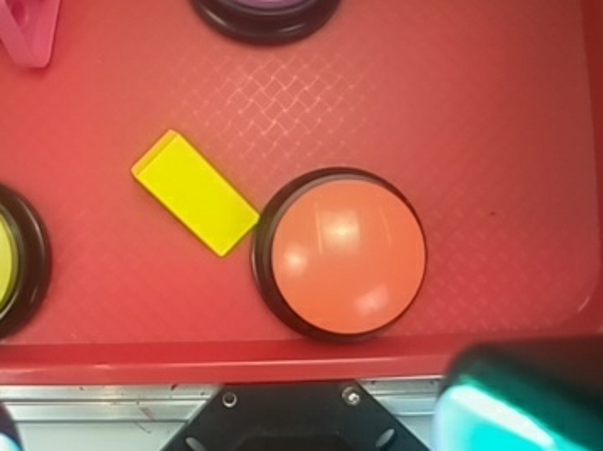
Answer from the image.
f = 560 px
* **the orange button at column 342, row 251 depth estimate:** 25.2cm.
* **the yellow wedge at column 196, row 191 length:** 6.6cm.
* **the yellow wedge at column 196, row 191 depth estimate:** 28.6cm.
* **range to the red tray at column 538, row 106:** 30.0cm.
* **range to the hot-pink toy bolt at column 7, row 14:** 27.4cm.
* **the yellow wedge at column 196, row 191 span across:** 3.2cm.
